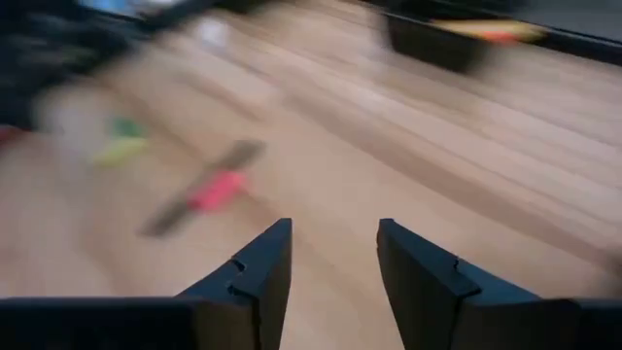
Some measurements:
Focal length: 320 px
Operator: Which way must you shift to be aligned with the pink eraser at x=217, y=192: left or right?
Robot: left
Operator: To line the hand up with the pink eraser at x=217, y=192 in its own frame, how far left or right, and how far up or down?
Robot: left by 9.9 centimeters; down by 6.5 centimeters
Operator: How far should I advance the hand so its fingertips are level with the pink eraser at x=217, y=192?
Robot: 18.4 centimeters
